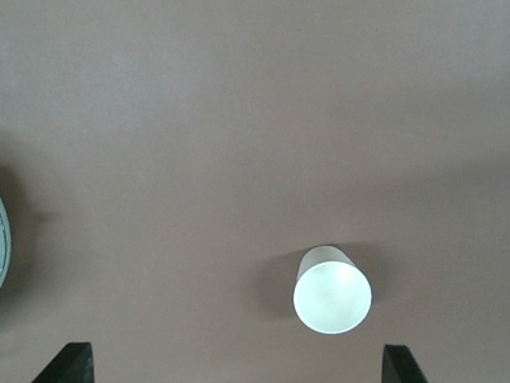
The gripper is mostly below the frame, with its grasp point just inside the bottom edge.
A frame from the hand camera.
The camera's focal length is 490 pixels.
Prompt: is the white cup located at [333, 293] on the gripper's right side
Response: yes

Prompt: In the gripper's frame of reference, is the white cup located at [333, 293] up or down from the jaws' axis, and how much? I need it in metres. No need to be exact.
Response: down: 0.07 metres

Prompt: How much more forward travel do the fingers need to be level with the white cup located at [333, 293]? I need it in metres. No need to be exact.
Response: roughly 0.31 metres

